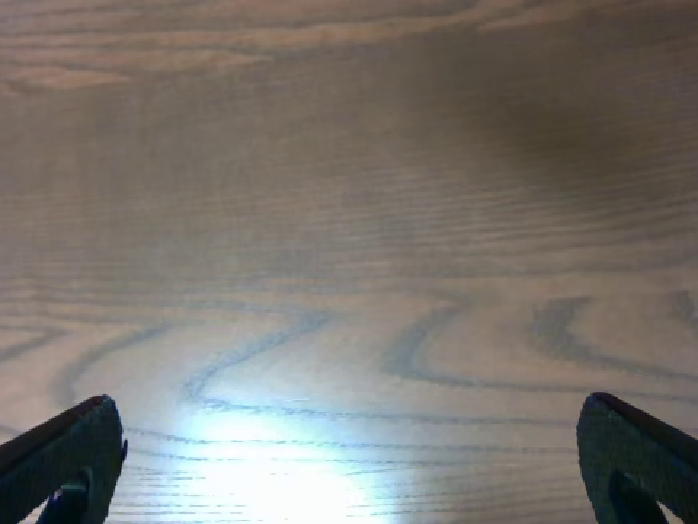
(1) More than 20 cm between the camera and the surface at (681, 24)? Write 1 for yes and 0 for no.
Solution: 1
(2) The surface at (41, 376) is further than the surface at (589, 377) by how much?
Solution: About 4.5 cm
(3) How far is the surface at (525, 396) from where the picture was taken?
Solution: About 28.7 cm
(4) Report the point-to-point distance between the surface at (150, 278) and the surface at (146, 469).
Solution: About 12.8 cm
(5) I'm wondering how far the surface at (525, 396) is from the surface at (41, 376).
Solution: About 32.8 cm
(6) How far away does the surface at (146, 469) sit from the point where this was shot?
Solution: About 31.4 cm
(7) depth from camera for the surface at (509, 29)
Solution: About 30.5 cm
